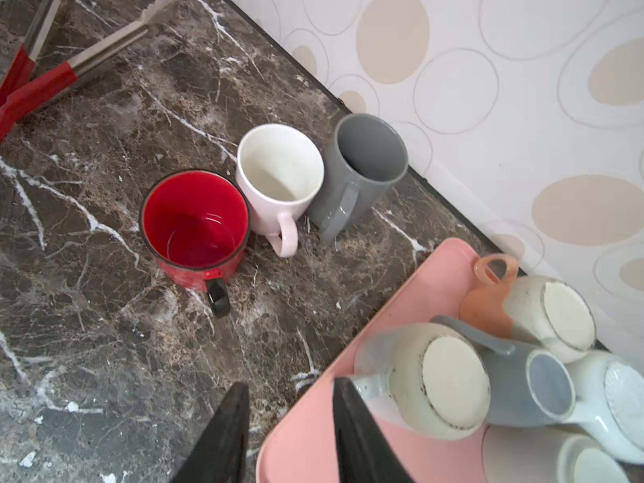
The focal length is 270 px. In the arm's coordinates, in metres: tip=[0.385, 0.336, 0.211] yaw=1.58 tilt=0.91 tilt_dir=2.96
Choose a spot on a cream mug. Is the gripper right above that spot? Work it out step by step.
Cream mug: pixel (422, 383)
Going straight down, the gripper lands at: (241, 378)
Offset right in the image ≈ 0.133 m
Offset up in the image ≈ -0.003 m
Image right, in the arm's axes = (cos(yaw), sin(yaw)) = (cos(1.58), sin(1.58)) = (-0.009, 1.000)
Image up, in the arm's axes = (-sin(yaw), cos(yaw)) = (-1.000, -0.009)
Move = offset right * image right + offset up * image up = 0.133 * (-0.009, 1.000) + (-0.003) * (-1.000, -0.009) = (0.002, 0.133) m
Target = tip + move = (0.385, 0.336) + (0.002, 0.133) = (0.387, 0.469) m
Length of the move = sqrt(0.002^2 + 0.133^2) = 0.133 m
Lined up (within 0.02 m)? 0.133 >= 0.02, so no
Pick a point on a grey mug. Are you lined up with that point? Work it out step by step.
Grey mug: pixel (531, 384)
Going straight down, the gripper lands at: (241, 378)
Offset right in the image ≈ 0.236 m
Offset up in the image ≈ -0.006 m
Image right, in the arm's axes = (cos(yaw), sin(yaw)) = (cos(1.58), sin(1.58)) = (-0.009, 1.000)
Image up, in the arm's axes = (-sin(yaw), cos(yaw)) = (-1.000, -0.009)
Move = offset right * image right + offset up * image up = 0.236 * (-0.009, 1.000) + (-0.006) * (-1.000, -0.009) = (0.004, 0.236) m
Target = tip + move = (0.385, 0.336) + (0.004, 0.236) = (0.389, 0.572) m
Length of the move = sqrt(0.004^2 + 0.236^2) = 0.236 m
Lined up (within 0.02 m)? 0.236 >= 0.02, so no
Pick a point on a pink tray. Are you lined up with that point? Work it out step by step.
Pink tray: pixel (298, 457)
Going straight down, the gripper lands at: (241, 378)
Offset right in the image ≈ 0.057 m
Offset up in the image ≈ -0.064 m
Image right, in the arm's axes = (cos(yaw), sin(yaw)) = (cos(1.58), sin(1.58)) = (-0.009, 1.000)
Image up, in the arm's axes = (-sin(yaw), cos(yaw)) = (-1.000, -0.009)
Move = offset right * image right + offset up * image up = 0.057 * (-0.009, 1.000) + (-0.064) * (-1.000, -0.009) = (0.063, 0.058) m
Target = tip + move = (0.385, 0.336) + (0.063, 0.058) = (0.448, 0.394) m
Length of the move = sqrt(0.063^2 + 0.058^2) = 0.086 m
Lined up (within 0.02 m)? 0.086 >= 0.02, so no
